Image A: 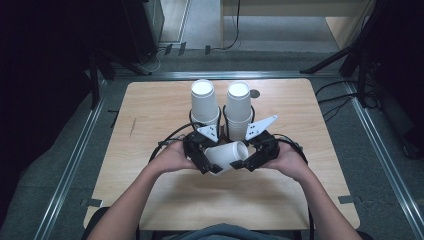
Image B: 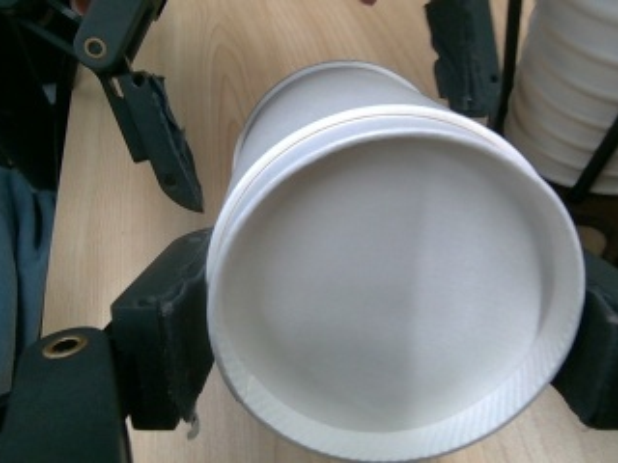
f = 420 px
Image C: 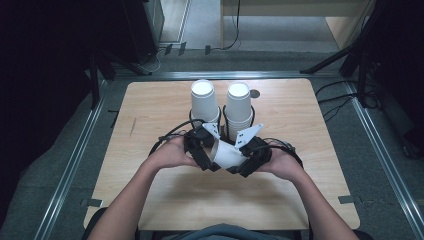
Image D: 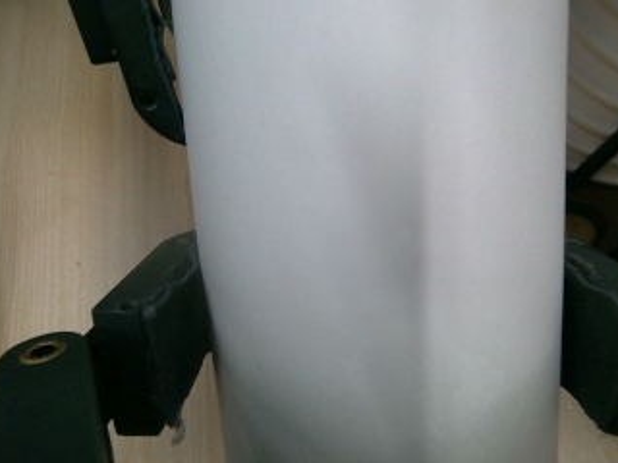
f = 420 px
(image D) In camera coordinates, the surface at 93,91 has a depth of 233 millimetres.
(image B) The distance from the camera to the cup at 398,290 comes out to 72 millimetres.
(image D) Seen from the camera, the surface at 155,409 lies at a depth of 70 millimetres.
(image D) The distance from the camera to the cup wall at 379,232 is 59 millimetres.
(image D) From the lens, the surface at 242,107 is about 62 millimetres away.
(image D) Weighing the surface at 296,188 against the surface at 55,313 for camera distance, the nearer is the surface at 296,188.
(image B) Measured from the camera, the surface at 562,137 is 174 millimetres away.
